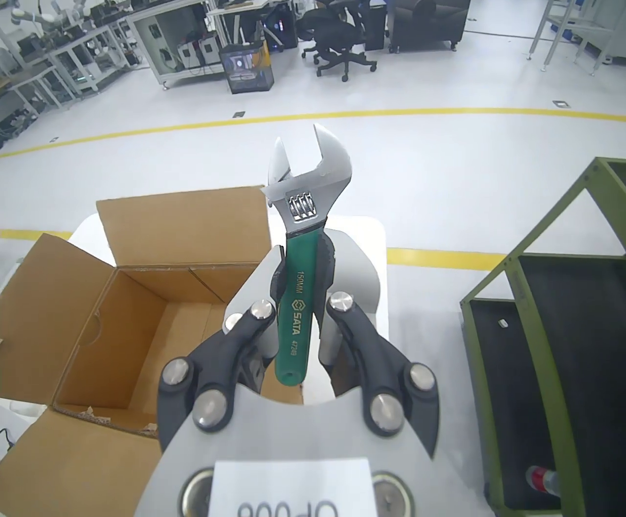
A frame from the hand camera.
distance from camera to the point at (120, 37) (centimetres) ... 357
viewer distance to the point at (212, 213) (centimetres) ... 36
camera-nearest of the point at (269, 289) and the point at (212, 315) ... point at (269, 289)
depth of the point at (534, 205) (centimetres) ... 122
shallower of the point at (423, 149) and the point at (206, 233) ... point at (206, 233)
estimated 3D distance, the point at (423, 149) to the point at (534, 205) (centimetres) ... 75
